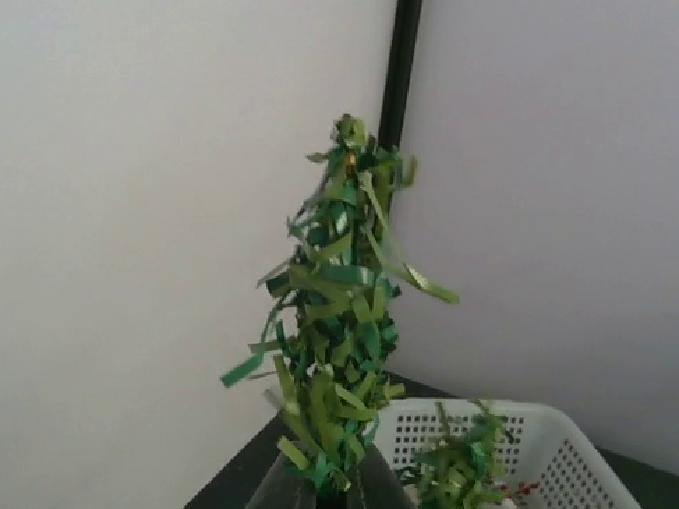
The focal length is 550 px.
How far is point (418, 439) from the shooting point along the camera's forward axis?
65.6 cm

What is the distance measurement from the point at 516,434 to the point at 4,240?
593mm

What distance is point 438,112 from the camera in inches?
31.89

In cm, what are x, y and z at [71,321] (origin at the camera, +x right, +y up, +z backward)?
(-19.0, -4.7, -38.1)

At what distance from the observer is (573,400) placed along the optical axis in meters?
0.847

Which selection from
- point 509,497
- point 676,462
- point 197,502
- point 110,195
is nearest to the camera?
point 110,195

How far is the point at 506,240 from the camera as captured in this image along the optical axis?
82.2cm

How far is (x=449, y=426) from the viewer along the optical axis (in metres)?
0.637

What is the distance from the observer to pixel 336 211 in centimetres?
8.3

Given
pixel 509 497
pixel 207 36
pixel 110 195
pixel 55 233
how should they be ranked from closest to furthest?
pixel 55 233, pixel 110 195, pixel 207 36, pixel 509 497

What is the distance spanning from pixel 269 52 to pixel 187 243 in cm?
19.3

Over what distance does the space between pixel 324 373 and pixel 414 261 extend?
0.822 meters

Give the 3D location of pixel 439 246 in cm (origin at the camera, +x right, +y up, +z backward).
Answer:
(15.8, 1.3, -86.9)

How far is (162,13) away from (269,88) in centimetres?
15.8

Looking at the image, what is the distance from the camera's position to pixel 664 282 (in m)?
0.744

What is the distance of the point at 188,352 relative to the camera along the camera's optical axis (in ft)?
1.719

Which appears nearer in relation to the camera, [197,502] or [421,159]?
[197,502]

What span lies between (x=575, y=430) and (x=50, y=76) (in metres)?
0.631

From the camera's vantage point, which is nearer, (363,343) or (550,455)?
(363,343)

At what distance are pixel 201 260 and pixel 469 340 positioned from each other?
1.757ft

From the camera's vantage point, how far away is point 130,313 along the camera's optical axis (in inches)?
17.11

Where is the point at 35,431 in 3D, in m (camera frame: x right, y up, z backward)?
(-0.216, -0.126, -0.376)

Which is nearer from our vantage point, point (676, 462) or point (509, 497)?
point (509, 497)
